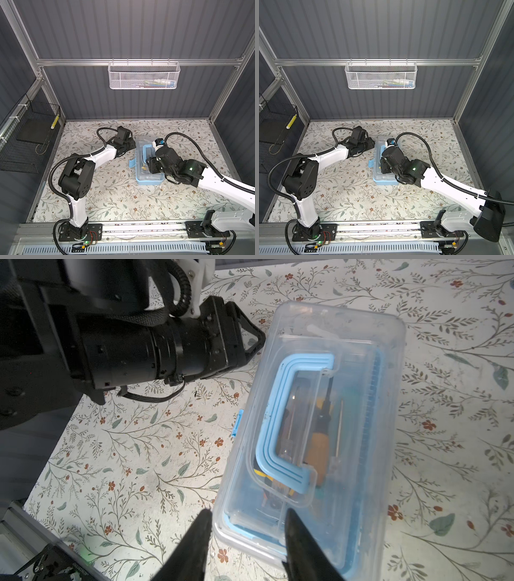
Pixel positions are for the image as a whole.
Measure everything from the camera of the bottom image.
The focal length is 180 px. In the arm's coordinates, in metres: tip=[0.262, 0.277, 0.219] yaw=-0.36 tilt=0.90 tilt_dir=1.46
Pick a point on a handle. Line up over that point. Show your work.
Handle: pixel (266, 431)
Going straight down, the gripper lands at: (285, 504)
Offset right in the image ≈ 0.000 m
Offset up in the image ≈ 0.065 m
Image right, in the arm's axes = (cos(yaw), sin(yaw)) = (cos(-0.36), sin(-0.36)) = (0.936, -0.352)
Image up, in the arm's axes = (-sin(yaw), cos(yaw)) = (0.352, 0.936)
Move = offset right · image right + offset up · image up = 0.000 · (0.936, -0.352) + 0.065 · (0.352, 0.936) = (0.023, 0.061) m
New position = tip + move = (0.262, 0.277) + (0.023, 0.061) = (0.285, 0.338) m
Length of the move = √(0.023² + 0.061²) = 0.065 m
Lined up already (within 0.02 m)? 0.065 ≥ 0.02, so no
